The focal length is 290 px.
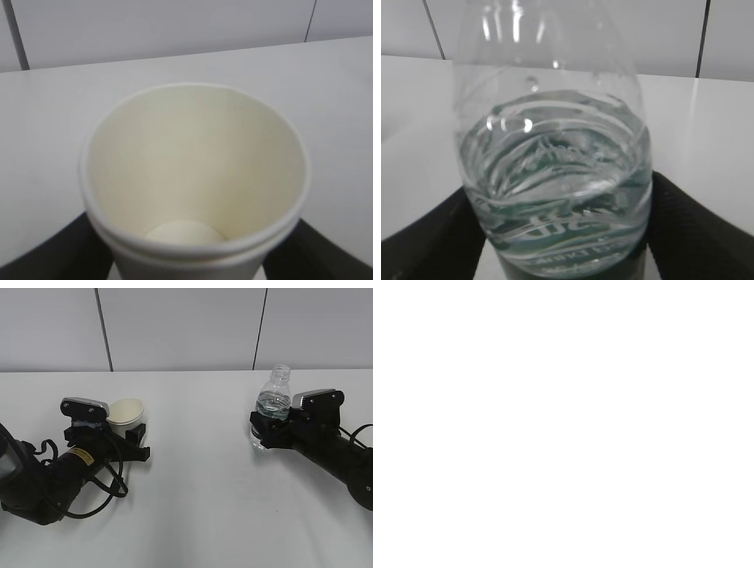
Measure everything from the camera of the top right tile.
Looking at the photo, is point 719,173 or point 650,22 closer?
point 719,173

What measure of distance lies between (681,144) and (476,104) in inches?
9.20

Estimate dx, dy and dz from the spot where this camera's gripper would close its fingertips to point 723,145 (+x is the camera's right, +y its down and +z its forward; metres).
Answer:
(0.127, -0.012, 0.113)

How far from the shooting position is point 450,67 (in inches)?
17.91

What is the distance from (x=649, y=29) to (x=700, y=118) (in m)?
0.133

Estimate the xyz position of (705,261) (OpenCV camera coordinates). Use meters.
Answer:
(0.034, 0.033, 0.071)

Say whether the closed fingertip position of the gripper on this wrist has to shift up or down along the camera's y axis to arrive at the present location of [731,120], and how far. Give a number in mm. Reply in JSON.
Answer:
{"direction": "up", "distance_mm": 34}

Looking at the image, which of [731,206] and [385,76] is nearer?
[731,206]

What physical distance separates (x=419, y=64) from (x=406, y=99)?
0.131 m

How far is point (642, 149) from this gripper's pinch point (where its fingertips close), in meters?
0.137

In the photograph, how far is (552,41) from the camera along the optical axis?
0.387 meters

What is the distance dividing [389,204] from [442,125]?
0.356ft

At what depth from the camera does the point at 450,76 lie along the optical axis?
425mm

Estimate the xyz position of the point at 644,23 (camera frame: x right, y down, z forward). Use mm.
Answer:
(89, -125, 340)

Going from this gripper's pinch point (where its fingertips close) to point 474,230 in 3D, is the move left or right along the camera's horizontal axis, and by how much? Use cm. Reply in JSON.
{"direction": "left", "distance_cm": 3.2}

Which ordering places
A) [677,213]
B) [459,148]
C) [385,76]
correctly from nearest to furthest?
1. [677,213]
2. [459,148]
3. [385,76]

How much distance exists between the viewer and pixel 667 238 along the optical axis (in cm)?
9.5

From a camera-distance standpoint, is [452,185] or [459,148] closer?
[452,185]

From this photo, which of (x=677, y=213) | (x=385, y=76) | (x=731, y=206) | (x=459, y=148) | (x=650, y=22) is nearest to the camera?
(x=677, y=213)

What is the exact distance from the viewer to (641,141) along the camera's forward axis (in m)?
0.251

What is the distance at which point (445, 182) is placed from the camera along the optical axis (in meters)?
0.236

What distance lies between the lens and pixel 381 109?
359 mm

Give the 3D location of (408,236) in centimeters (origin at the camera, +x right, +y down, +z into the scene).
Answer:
(-4.2, 2.8, 7.5)

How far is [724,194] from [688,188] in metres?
0.023

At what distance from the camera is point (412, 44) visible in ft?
1.701

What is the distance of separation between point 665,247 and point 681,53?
296 mm

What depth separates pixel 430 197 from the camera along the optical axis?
0.224m
